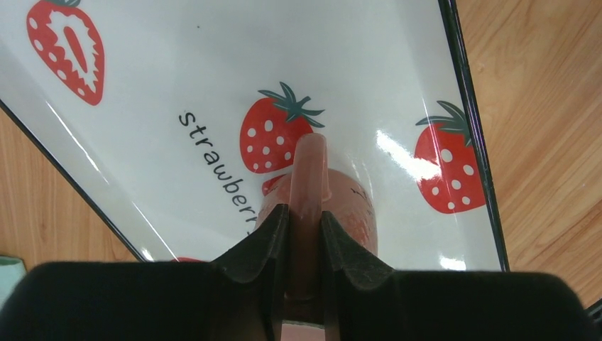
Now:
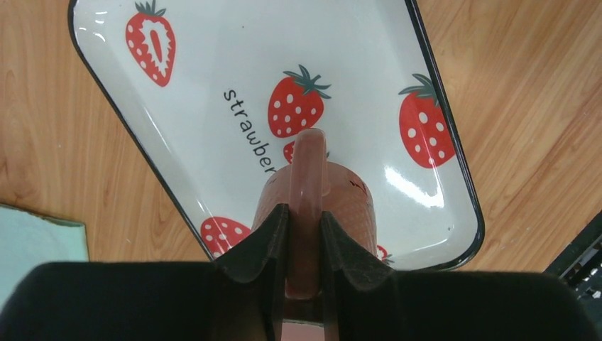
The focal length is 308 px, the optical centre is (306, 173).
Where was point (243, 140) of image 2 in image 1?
[209, 174]
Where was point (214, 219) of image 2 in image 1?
[177, 260]
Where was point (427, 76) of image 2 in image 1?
[458, 105]
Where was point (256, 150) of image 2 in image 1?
[227, 187]
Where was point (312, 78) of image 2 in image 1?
[298, 100]
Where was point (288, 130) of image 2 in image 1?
[267, 164]
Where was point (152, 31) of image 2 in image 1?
[67, 28]
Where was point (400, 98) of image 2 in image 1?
[418, 130]
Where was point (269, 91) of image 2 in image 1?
[240, 115]
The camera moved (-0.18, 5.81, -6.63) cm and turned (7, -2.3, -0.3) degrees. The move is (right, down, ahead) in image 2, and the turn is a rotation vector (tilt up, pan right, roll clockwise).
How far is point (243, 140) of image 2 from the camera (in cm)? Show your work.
In image 1: (209, 174)
Lens distortion: small
Corrected for the turn = (209, 174) rotated by (-7, 2.3, 0.3) degrees = (222, 211)
Disparity in y = 211 - 140 = 71 px
Pixels from centre = 211 - 173 = 38 px
Depth = (focal length * move down - pixels from centre * move ahead) / disparity = (308 * 5.81 - 38 * (-6.63)) / 71 = (1789.48 - (-251.94)) / 71 = 2041.42 / 71 = 28.8 cm
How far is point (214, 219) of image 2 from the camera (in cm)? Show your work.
In image 1: (177, 260)
Lens distortion: small
Corrected for the turn = (177, 260) rotated by (-7, 2.3, 0.3) degrees = (186, 300)
Disparity in y = 300 - 219 = 81 px
Pixels from centre = 300 - 173 = 127 px
Depth = (focal length * move down - pixels from centre * move ahead) / disparity = (308 * 5.81 - 127 * (-6.63)) / 81 = (1789.48 - (-842.01)) / 81 = 2631.49 / 81 = 32.5 cm
